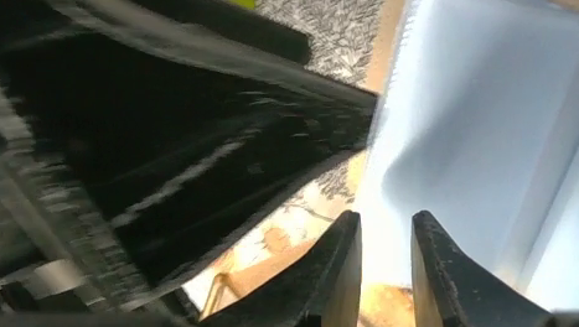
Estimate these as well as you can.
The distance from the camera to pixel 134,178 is 130 mm.
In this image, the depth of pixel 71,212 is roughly 118 mm.
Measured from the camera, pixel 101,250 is 123 mm away.
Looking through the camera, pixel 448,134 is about 180 mm away.
